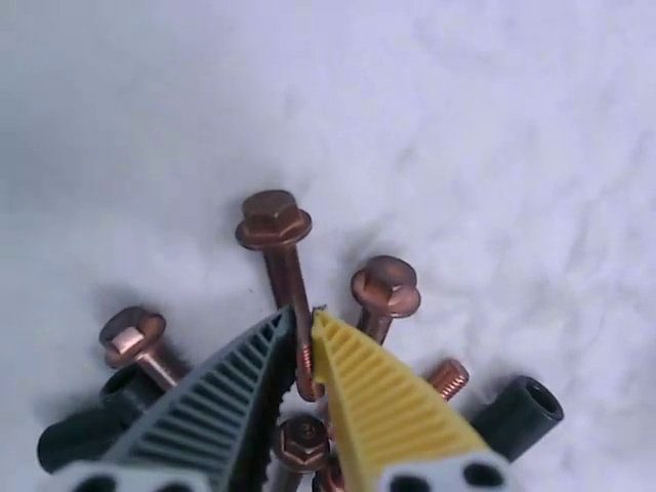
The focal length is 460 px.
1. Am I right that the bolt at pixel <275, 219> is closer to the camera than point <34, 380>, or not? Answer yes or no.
yes
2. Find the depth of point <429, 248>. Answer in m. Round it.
0.14
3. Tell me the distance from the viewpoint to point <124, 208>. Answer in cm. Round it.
14
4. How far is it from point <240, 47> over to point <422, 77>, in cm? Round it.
5
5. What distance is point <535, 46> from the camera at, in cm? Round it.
12
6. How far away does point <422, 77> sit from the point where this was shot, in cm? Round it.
12
